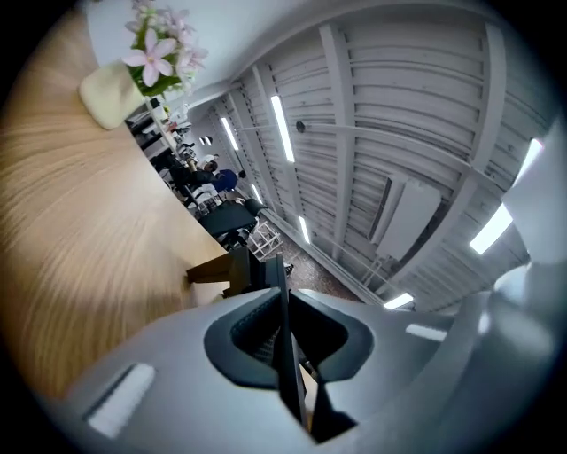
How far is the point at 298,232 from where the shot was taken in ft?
16.463

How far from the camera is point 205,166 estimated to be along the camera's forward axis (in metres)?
2.142

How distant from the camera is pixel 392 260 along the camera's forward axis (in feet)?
7.989

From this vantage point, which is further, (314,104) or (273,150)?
(273,150)

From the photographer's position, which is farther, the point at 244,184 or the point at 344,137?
the point at 244,184

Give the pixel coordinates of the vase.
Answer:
[111, 93]

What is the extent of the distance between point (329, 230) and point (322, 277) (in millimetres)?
1609

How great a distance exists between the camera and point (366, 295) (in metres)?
3.382

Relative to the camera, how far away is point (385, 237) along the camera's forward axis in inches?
78.39

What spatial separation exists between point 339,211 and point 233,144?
13.781ft

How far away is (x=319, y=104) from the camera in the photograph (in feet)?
5.777

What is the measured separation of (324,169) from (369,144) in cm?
117.0

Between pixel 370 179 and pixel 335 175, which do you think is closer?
pixel 370 179

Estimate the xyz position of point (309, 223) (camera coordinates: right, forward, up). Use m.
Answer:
(0.995, 4.772, 0.041)

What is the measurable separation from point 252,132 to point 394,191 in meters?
4.143

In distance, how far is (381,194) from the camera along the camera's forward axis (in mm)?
1966

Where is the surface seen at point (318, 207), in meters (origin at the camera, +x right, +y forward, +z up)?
(1.059, 3.798, 0.525)

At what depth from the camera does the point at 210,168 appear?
215.8 centimetres
